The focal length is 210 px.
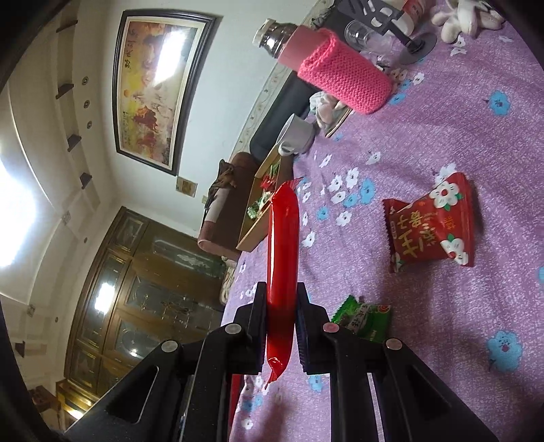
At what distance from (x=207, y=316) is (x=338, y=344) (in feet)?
10.838

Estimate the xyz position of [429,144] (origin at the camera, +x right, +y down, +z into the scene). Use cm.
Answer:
(12.3, -7.3, 12.5)

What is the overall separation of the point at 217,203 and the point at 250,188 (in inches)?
12.44

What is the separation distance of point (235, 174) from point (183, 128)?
0.796 meters

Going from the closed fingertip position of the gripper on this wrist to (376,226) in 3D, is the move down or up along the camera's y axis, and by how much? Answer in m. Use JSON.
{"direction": "up", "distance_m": 0.043}

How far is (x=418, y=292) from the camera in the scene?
105 millimetres

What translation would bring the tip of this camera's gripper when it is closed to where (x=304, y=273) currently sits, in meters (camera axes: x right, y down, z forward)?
(0.031, 0.010, 0.117)

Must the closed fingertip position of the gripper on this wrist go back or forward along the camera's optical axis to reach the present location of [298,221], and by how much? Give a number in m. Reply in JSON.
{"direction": "back", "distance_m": 0.028}

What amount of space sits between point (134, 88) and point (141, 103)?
0.192 meters

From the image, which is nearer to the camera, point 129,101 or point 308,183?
point 308,183

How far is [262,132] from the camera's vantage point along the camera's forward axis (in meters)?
1.473

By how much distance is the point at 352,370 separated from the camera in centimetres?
5.4

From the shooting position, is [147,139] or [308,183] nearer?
[308,183]

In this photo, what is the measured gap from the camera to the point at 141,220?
303.8cm

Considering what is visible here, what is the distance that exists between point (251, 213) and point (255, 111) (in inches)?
53.24

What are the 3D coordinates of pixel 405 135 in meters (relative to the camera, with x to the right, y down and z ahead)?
(0.121, -0.094, 0.155)

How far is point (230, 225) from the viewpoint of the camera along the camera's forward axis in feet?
4.905

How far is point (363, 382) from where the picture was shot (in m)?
0.048

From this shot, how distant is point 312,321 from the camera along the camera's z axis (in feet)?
0.278

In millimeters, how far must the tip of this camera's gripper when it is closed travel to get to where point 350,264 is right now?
80

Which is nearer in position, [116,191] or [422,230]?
[422,230]

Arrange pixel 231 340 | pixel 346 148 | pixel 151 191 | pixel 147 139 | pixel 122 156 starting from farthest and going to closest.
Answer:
pixel 151 191, pixel 122 156, pixel 147 139, pixel 346 148, pixel 231 340

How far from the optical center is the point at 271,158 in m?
0.616

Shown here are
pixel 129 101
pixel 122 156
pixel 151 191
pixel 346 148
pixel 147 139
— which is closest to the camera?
pixel 346 148

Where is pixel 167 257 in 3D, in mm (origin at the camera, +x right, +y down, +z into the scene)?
(-1759, 371, 3023)

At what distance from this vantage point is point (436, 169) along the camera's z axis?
0.378 ft

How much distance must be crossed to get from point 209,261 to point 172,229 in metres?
0.843
